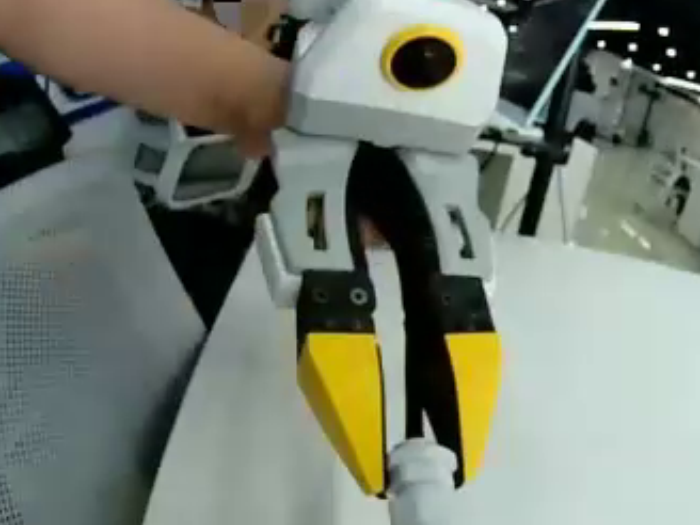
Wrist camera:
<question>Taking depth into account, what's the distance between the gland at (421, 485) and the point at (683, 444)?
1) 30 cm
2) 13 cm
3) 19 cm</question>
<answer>1)</answer>
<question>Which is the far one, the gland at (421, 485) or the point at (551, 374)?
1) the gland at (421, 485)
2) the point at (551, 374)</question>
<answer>2)</answer>
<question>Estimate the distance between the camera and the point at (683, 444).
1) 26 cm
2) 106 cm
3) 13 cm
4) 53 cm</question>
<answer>1)</answer>
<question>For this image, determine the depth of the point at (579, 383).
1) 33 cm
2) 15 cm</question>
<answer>1)</answer>
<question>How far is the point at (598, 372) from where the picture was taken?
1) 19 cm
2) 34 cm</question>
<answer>2)</answer>
